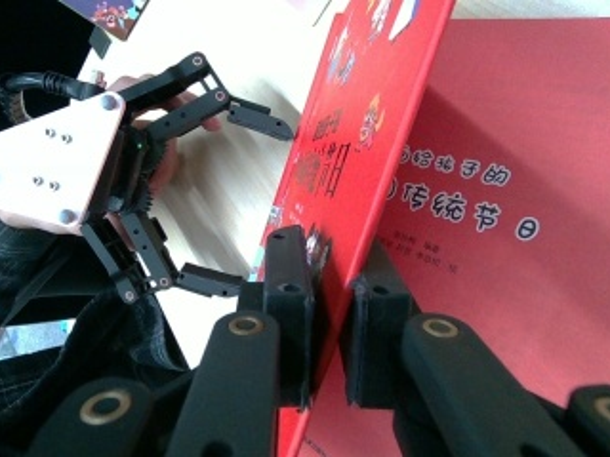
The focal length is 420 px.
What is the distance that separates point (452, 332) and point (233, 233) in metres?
0.225

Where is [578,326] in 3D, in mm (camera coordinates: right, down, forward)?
(99, 36, 156)

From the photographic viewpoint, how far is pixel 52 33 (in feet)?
3.039

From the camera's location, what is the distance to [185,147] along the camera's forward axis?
0.324 metres

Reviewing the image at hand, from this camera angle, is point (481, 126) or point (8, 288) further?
point (8, 288)

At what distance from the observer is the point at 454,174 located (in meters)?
0.188

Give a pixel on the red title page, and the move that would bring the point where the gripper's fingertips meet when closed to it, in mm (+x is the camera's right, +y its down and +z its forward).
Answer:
(542, 191), offset (91, -21, 54)

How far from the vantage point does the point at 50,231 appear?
0.303 m

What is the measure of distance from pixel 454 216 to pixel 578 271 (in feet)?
0.162

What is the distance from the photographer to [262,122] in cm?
23.6

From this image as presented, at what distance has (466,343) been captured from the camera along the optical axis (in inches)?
2.58

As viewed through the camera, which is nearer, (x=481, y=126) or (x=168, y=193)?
(x=481, y=126)

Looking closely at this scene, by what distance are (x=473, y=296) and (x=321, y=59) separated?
157 millimetres

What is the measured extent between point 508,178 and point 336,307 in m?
0.127

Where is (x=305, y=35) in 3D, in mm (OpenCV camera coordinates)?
(0, -121, 260)

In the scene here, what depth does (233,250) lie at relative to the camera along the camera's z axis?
280 millimetres

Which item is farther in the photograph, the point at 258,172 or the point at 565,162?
the point at 258,172

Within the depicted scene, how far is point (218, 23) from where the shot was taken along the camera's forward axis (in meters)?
0.314
